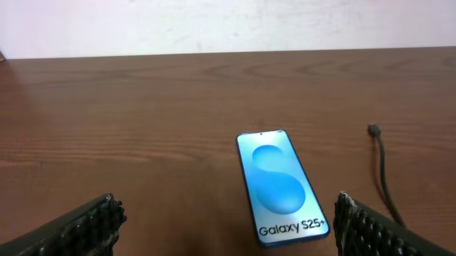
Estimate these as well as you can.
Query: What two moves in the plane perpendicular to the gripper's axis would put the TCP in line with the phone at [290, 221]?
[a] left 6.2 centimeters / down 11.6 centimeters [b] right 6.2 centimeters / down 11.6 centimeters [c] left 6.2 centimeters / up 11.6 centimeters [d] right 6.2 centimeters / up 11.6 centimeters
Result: [b]
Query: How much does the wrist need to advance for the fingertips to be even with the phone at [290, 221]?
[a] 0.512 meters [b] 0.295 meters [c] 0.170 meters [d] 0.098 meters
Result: [d]
